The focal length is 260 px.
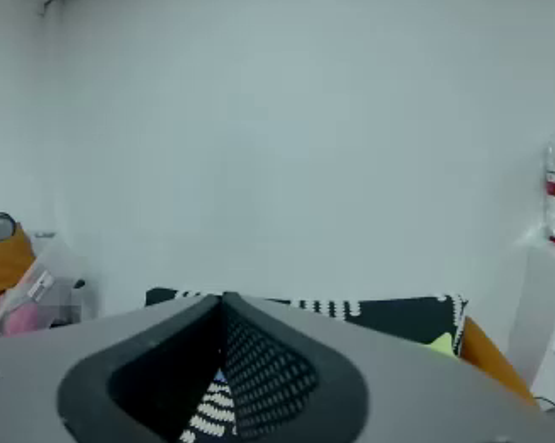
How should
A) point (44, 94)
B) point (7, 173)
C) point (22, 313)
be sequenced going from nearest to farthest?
point (22, 313) → point (7, 173) → point (44, 94)

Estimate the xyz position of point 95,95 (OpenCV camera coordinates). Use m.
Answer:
(-1.133, -0.764, 1.219)

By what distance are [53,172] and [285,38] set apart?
1789 mm

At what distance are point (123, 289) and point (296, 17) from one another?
1832mm

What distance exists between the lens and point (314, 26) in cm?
98.8

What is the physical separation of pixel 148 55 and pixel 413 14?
4.621 feet

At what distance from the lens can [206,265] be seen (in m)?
1.308

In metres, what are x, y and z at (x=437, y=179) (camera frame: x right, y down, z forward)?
(0.704, -0.160, 1.062)

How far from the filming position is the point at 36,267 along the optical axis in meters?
0.903

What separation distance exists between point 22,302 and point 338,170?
5.192ft

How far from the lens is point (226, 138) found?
1.160 meters

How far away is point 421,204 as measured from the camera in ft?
3.593

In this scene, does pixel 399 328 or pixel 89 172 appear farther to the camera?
pixel 89 172

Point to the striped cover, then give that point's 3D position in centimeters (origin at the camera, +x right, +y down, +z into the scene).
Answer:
[214,408], at (-21.1, 73.6, 90.3)

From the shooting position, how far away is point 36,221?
1273 millimetres

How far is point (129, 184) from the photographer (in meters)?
1.291

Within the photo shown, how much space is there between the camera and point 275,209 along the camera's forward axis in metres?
1.195
